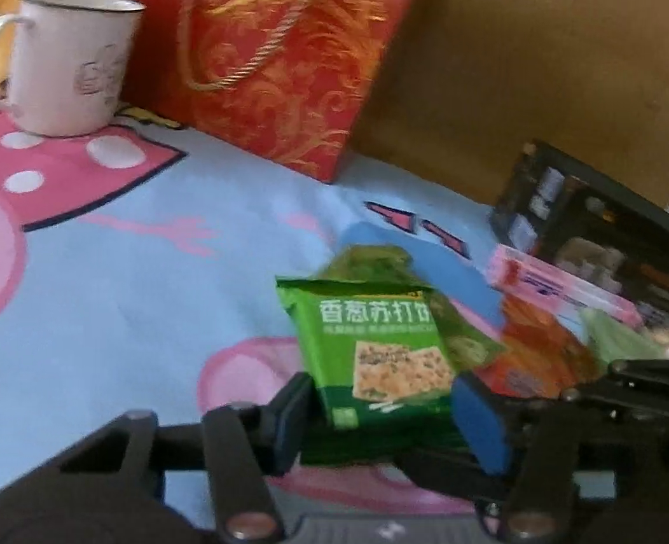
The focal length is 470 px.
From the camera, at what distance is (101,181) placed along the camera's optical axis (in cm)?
22.7

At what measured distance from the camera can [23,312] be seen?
0.142 metres

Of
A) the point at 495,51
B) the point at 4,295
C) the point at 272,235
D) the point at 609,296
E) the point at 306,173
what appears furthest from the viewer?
the point at 495,51

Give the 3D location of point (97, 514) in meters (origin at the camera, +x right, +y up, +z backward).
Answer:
(-0.036, -0.035, -0.058)

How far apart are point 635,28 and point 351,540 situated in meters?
0.485

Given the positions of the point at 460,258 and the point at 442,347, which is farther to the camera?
the point at 460,258

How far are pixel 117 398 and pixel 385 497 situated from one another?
0.091 metres

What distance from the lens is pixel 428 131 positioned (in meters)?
0.437

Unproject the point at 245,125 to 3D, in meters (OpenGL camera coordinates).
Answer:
(-0.067, 0.107, -0.332)

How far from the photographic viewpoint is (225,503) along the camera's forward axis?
65 millimetres

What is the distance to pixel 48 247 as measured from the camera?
173mm

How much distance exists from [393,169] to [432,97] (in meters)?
0.080

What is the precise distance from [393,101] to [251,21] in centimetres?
17.6

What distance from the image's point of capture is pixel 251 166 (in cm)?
30.9

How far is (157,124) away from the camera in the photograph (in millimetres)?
310

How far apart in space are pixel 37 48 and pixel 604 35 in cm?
46.6

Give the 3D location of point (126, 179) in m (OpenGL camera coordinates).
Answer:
(-0.114, 0.049, -0.237)

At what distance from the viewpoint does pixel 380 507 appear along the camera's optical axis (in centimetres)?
13.7

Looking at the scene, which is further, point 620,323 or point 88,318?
point 620,323

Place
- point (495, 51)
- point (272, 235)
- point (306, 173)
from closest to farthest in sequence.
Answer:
point (272, 235) → point (306, 173) → point (495, 51)

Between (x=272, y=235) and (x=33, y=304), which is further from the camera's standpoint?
(x=272, y=235)

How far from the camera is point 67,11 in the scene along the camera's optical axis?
0.719 feet

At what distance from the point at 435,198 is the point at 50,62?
326 mm
